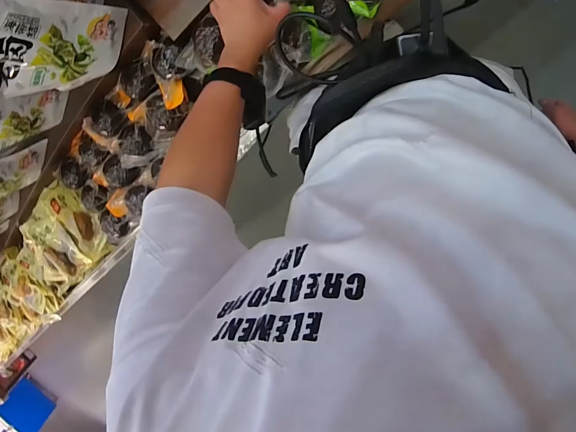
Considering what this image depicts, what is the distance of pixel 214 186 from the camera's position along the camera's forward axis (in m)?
0.395

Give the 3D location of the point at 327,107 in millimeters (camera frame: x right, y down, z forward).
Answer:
(38, -101, 350)

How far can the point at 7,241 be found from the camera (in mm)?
979

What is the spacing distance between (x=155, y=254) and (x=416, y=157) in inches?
8.56

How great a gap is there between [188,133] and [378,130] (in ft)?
0.666

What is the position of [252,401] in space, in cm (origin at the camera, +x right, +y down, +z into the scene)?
(-1.7, 9.4, 17.7)

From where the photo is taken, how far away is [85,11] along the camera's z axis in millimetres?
461

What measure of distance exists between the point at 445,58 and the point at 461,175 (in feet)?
0.560

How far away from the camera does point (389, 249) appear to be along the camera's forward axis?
0.678 ft

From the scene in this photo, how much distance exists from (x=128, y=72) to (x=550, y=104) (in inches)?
30.82

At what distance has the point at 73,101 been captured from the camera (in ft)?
2.159

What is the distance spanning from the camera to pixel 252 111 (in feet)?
1.692

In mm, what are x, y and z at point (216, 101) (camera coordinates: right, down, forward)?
(-81, -129, 416)

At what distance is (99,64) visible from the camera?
1.831 feet

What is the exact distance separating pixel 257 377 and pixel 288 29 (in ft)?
1.783

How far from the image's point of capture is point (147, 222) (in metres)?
0.337

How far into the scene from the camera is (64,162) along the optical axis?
0.799 metres
